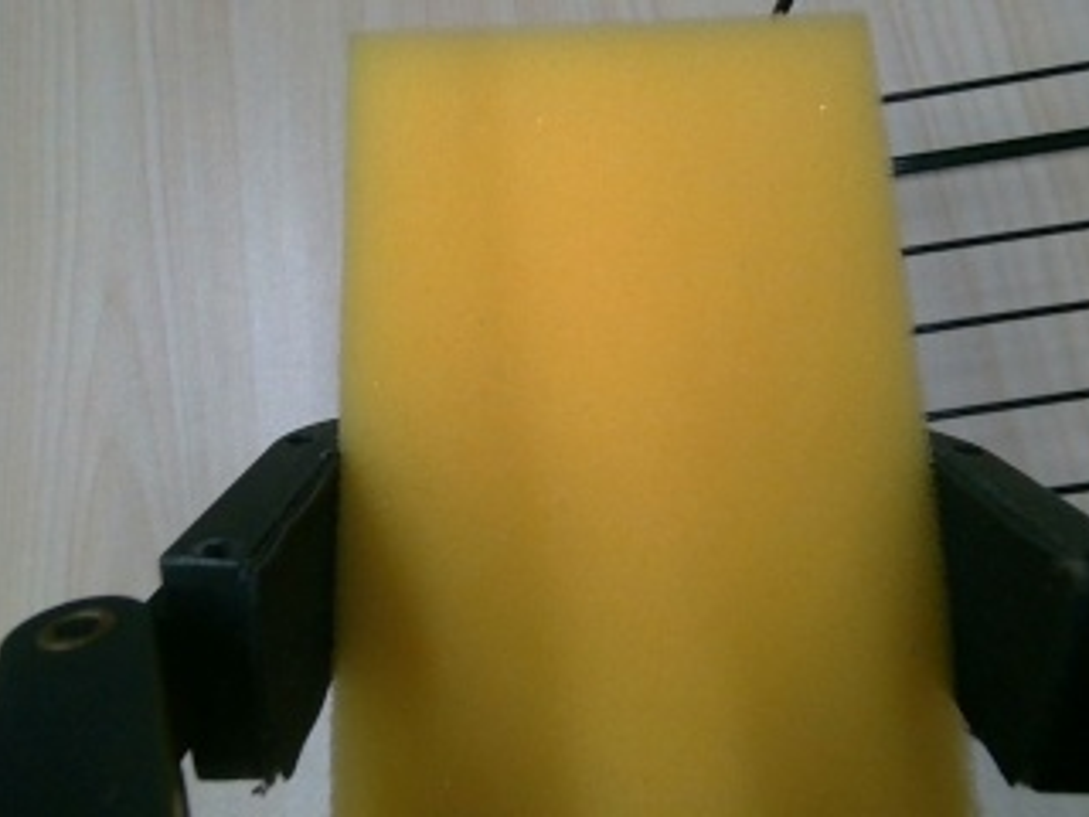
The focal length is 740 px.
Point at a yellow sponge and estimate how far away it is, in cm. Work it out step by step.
Location: (641, 607)
Edge pixels: (342, 417), (920, 417)
Apparent span = 920 − 342 = 578 px
Physical span ≈ 6.0 cm
Depth = focal length × physical span / apparent span = 740 × 6.0 / 578 = 7.7 cm
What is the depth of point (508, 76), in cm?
8.1
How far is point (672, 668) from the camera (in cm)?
6.9
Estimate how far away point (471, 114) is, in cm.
8.0
